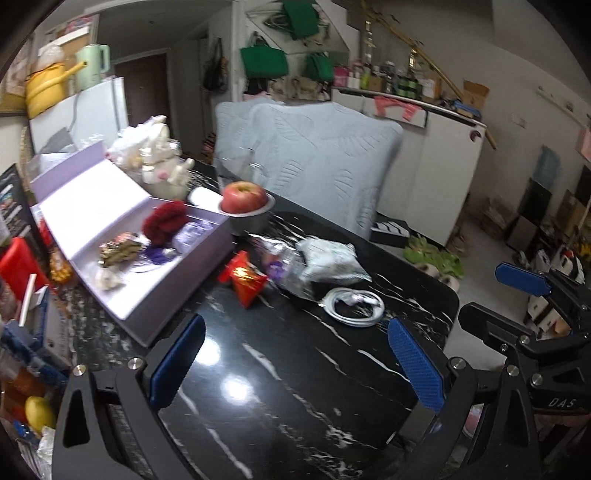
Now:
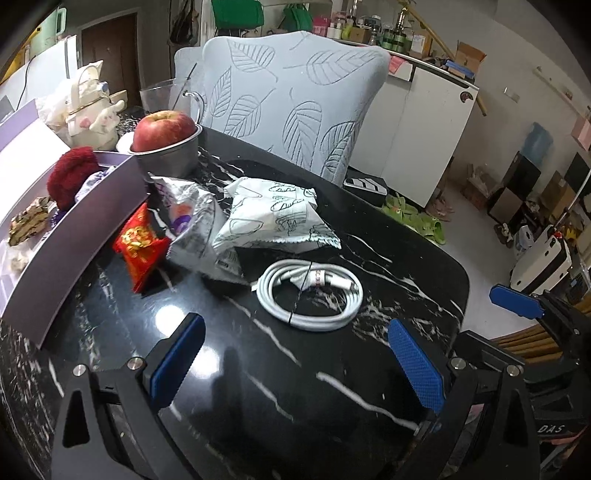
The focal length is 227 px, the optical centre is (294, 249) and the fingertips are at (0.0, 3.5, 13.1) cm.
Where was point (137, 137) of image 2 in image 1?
[229, 202]
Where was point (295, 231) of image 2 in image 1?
[346, 272]
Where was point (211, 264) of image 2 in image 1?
[299, 290]
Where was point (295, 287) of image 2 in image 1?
[345, 304]
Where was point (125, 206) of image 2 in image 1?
[221, 250]
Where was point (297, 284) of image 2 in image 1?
[346, 302]
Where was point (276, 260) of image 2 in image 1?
[332, 287]
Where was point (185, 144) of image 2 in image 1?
[265, 211]
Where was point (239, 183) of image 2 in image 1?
[309, 243]
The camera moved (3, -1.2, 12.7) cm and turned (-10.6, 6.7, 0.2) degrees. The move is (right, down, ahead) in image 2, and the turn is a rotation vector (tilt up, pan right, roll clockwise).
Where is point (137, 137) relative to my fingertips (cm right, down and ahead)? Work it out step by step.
Match in image 1: (229, 202)
Lens distortion: too large to triangulate
Depth ≈ 18.2 cm
Right of the camera ≈ -17.2 cm
Down from the camera ≈ -12.4 cm
Offset = (right, down, depth) − fingertips = (-17.2, -12.4, 18.2) − (0.0, 3.5, 13.1) = (-17.2, -15.9, 5.1) cm
Between the fingers? no
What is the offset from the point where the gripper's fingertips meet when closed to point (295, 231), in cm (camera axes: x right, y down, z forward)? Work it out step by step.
Match in image 1: (346, 272)
Lens distortion: small
Without the rotation = (346, 272) rotated by (10.6, -6.7, -0.2) degrees = (319, 230)
Shift in x = 319 − 295 = 24 px
Pixels from centre = 319 − 294 = 25 px
Depth = (focal length × move right − pixels from centre × move ahead) / shift = (227 × 3 − 25 × 12.7) / 24 = (681 − 317.5) / 24 = 363.5 / 24 = 15.1 cm
Right of the camera = (x − centre x) × depth / focal length = (295 − 294) × 15.1 / 227 = 0.1 cm
Down from the camera = (y − centre y) × depth / focal length = (231 − 249) × 15.1 / 227 = -1.2 cm
Offset = (right, down, depth) − fingertips = (0.1, -1.2, 15.1) − (0.0, 3.5, 13.1) = (0.1, -4.7, 2.0) cm
Between the fingers? no
